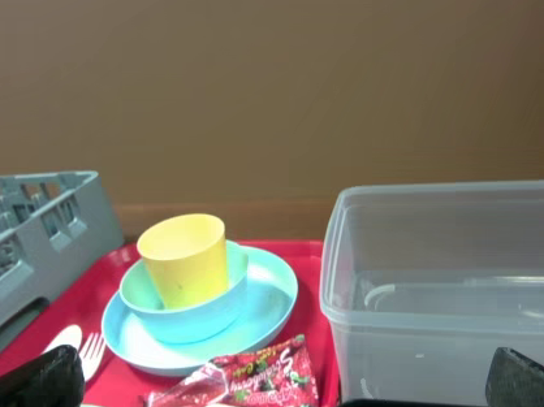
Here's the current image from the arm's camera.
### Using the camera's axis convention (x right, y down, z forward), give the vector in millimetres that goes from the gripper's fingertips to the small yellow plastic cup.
(-86, -10, 260)

